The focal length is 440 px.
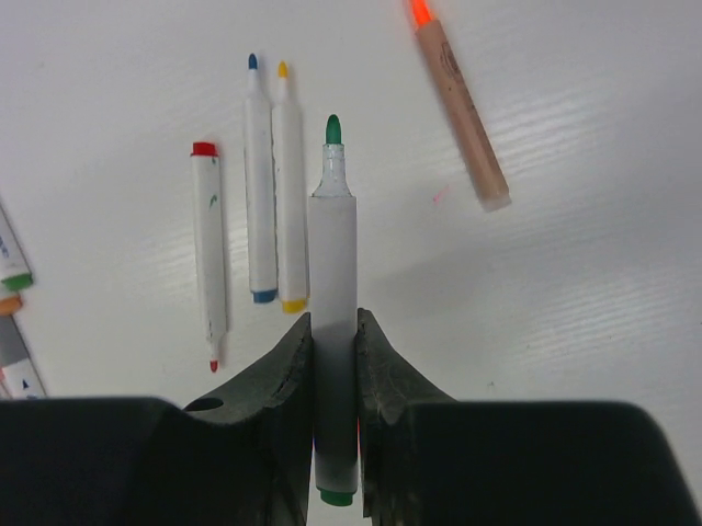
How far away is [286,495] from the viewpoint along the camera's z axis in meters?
0.072

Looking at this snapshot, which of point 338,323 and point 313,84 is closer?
point 338,323

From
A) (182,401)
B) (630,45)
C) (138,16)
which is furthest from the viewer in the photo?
(182,401)

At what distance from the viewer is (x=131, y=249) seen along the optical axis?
218 mm

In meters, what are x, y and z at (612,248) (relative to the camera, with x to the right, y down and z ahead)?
(0.110, -0.008, 0.182)

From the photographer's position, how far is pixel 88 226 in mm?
221

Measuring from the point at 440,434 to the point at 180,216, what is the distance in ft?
0.670

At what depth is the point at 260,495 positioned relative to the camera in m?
0.061

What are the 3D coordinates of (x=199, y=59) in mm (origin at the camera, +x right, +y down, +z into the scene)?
(-71, -95, 198)

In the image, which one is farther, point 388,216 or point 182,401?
point 182,401

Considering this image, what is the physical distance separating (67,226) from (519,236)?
223 mm

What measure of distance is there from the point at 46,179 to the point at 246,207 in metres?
0.110

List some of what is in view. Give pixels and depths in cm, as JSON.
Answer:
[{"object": "desk", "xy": [581, 285], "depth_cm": 18.6}, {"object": "green-tipped pen", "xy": [331, 235], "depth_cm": 11.0}, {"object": "uncapped pens", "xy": [260, 197], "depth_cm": 19.7}]

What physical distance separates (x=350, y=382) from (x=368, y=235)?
0.092 metres

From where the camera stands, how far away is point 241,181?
0.204 meters

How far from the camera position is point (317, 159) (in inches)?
7.65

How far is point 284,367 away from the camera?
0.094 m

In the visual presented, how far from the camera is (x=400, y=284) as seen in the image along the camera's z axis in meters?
0.198
